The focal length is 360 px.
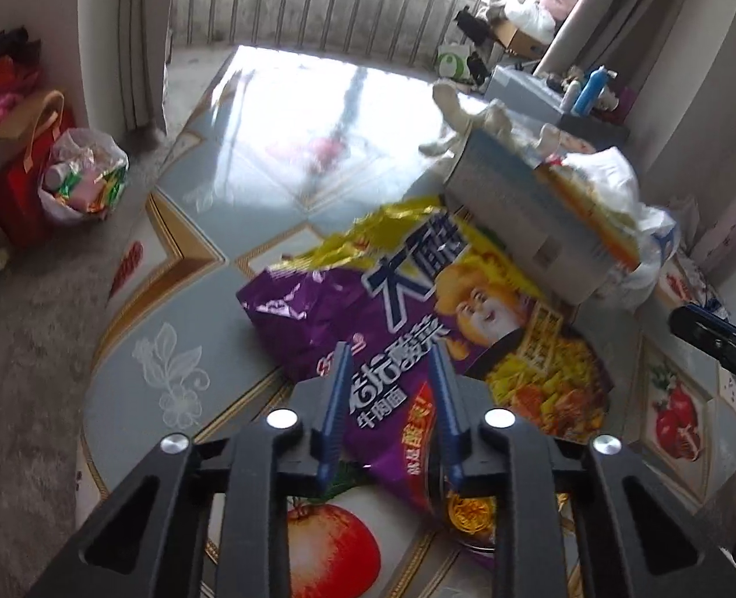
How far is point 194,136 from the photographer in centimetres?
30.0

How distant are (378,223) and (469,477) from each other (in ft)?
0.61

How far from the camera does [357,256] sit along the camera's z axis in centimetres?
21.9

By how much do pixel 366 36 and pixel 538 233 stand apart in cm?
224.3

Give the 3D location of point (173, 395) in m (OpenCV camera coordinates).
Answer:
(-0.103, 0.053, 0.165)

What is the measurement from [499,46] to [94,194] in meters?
1.84

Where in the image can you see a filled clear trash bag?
(84,174)

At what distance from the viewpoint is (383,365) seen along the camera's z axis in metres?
0.19

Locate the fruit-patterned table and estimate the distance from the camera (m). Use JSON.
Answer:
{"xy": [169, 360], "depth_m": 0.176}

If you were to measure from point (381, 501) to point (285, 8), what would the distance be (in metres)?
2.41

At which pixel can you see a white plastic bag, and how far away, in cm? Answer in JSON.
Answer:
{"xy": [612, 180], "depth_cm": 24.9}

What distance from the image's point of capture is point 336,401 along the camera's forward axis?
91mm

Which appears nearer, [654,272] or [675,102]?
[654,272]

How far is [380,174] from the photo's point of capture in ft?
1.05

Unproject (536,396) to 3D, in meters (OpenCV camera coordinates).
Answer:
(0.095, 0.058, 0.185)

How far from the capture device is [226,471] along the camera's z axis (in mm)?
69

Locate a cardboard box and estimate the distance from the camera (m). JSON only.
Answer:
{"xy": [530, 209], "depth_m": 0.245}

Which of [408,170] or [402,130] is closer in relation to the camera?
[408,170]

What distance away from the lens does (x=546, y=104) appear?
2.930 feet

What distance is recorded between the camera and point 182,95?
1.28 meters

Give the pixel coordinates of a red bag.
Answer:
(23, 185)

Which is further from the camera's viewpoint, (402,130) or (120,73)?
(120,73)
